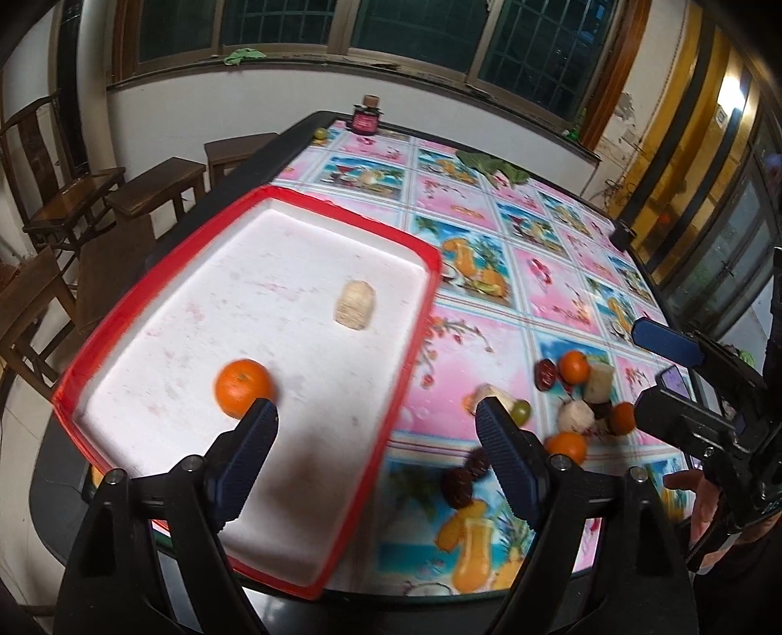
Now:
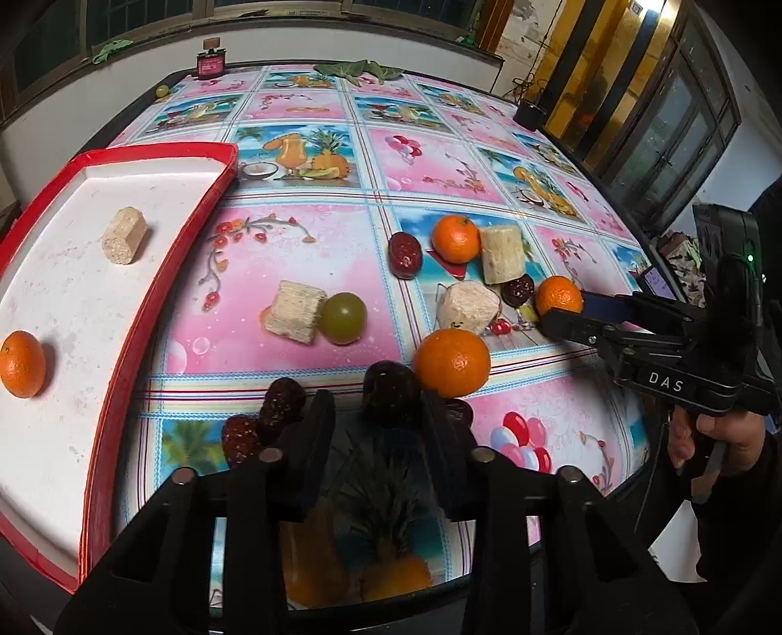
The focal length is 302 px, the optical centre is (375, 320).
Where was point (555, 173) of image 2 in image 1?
[636, 302]
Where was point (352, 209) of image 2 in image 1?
[512, 328]
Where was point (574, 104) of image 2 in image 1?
[656, 211]
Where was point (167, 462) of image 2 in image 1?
[392, 491]
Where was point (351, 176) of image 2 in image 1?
[509, 296]
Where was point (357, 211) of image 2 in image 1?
[515, 331]
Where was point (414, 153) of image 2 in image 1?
[547, 280]
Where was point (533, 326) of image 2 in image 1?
[604, 433]
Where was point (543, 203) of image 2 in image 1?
[624, 335]
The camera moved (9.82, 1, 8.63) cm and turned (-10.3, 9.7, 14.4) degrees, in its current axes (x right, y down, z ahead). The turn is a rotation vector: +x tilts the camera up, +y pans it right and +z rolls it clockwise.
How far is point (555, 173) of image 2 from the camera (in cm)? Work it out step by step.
In image 1: (636, 302)
Lens distortion: too large to triangulate
Estimated depth ≈ 37.4 cm
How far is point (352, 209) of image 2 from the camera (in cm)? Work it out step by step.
In image 1: (512, 328)
Lens distortion: too large to triangulate
Estimated depth ≈ 21.1 cm
